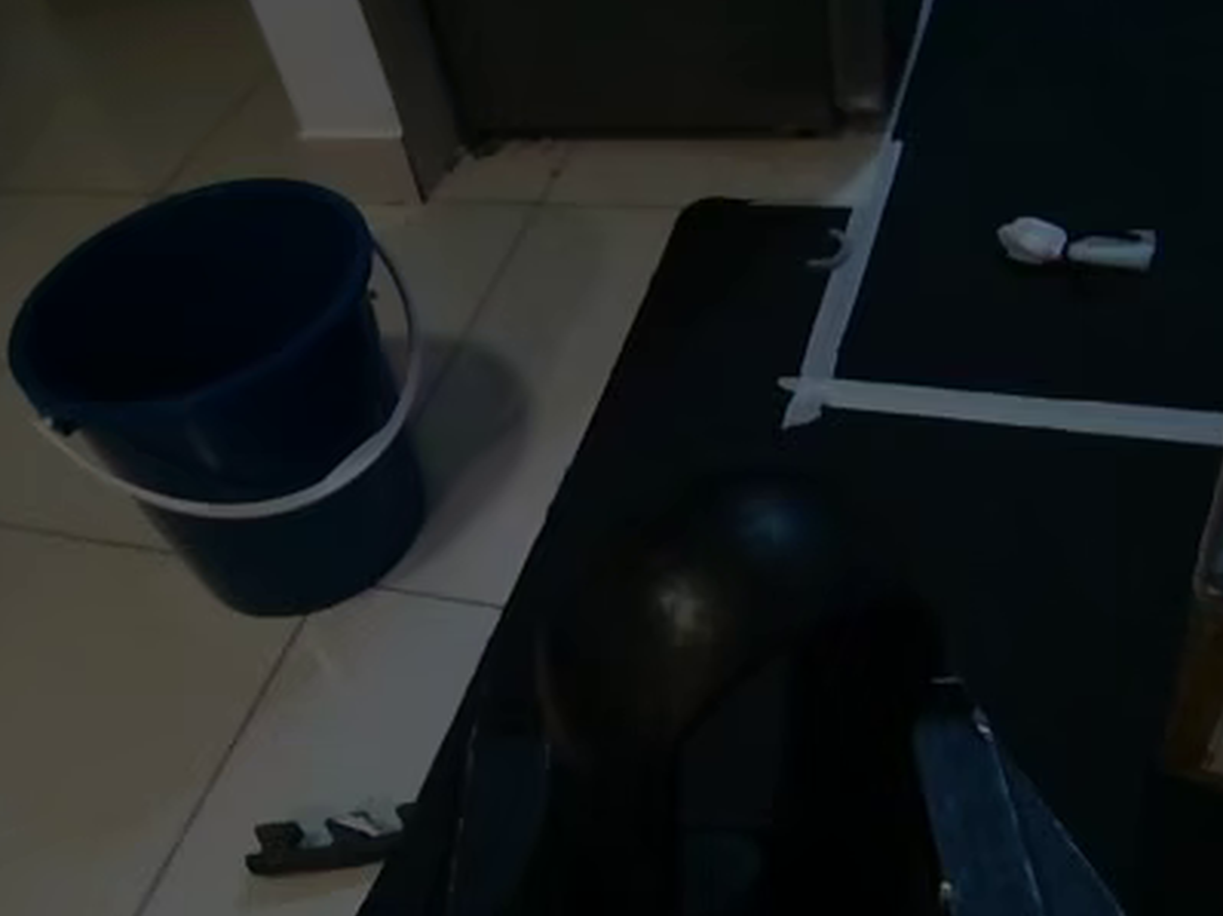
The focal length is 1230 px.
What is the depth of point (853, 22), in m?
1.122
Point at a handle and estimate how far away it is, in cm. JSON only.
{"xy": [381, 436], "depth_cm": 86.7}
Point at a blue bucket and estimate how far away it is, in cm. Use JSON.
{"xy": [203, 344], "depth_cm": 97.8}
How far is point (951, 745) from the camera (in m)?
0.078
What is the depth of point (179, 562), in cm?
99.6
